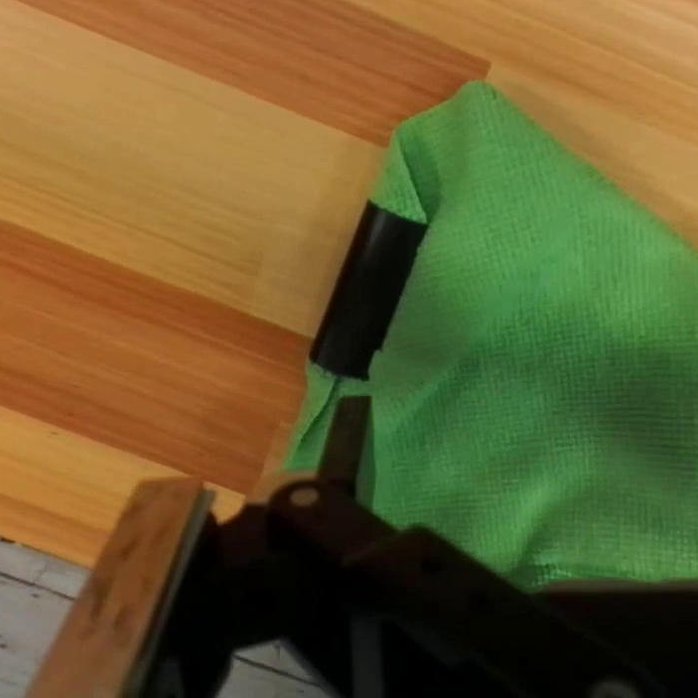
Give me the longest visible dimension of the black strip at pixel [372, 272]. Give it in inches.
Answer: 2.0 in
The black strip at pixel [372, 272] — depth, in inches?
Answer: 8.2 in
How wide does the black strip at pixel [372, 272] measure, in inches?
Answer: 0.7 in
